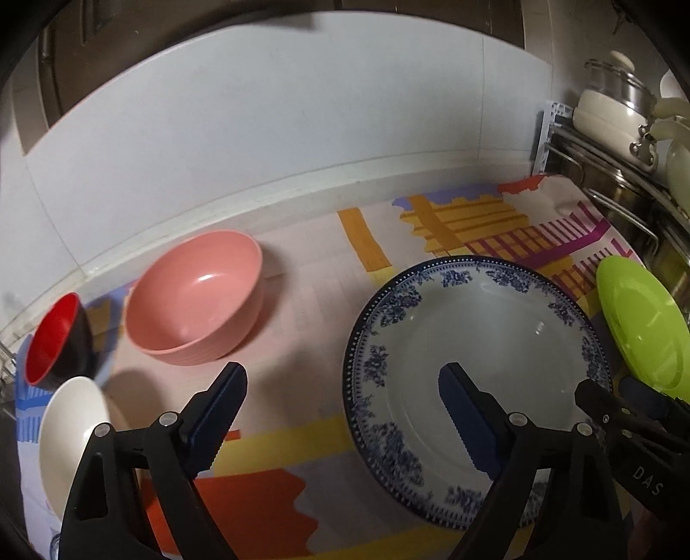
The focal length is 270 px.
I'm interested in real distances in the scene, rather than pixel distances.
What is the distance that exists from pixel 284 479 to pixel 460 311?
0.545ft

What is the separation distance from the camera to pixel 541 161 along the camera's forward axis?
0.29m

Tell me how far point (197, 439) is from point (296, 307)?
5.87 inches

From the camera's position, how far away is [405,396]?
146mm

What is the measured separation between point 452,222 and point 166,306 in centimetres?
29.7

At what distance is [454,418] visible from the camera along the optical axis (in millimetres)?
86

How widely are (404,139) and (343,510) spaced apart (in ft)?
1.11

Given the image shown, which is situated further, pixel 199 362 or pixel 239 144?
pixel 239 144

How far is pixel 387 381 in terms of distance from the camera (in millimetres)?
152

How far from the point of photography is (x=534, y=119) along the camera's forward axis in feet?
0.88

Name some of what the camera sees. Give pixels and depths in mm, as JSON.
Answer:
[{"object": "blue-patterned plate", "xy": [475, 366], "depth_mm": 157}]

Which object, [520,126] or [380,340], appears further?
[520,126]

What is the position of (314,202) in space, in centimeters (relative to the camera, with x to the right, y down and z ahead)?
(-2.9, -9.5, 26.8)

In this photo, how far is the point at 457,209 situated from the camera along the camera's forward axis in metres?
0.28

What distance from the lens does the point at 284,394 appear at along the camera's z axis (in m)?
0.16

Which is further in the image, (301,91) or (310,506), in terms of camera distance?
(301,91)

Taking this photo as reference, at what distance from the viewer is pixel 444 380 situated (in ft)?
0.32

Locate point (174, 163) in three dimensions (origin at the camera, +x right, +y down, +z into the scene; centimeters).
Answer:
(-16.4, -12.7, 19.9)
